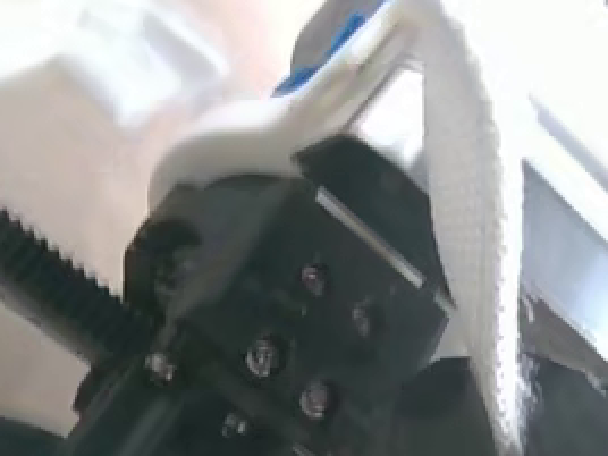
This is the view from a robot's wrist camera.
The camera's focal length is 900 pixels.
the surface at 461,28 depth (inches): 3.0
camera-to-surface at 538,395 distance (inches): 3.2
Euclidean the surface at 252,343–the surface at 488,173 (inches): 2.3
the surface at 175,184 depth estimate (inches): 6.3
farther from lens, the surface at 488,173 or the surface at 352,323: surface at 352,323
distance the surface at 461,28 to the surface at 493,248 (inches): 0.7
